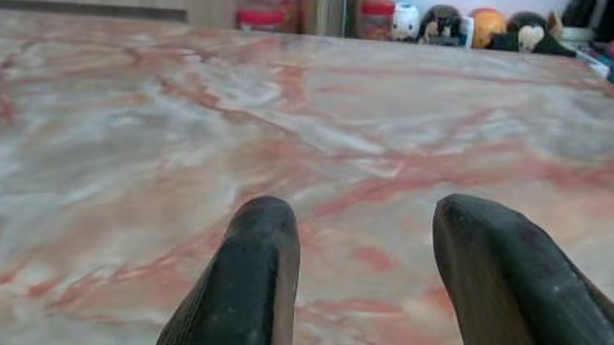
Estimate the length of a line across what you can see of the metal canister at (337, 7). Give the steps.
Actual size ≈ 12.8 cm
Opposite edges: (301, 6), (358, 9)
Size in pixels = √((358 - 301)² + (9 - 6)²) = 57 px
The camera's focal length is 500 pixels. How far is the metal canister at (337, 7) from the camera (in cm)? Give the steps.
Distance = focal length · actual size / size in pixels = 500 · 12.8 / 57 = 112.3 cm
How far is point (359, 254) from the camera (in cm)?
29.1
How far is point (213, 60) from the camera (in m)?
0.631
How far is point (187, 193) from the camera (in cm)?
34.4
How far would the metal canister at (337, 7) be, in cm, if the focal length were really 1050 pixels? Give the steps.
Distance = focal length · actual size / size in pixels = 1050 · 12.8 / 57 = 235.8 cm
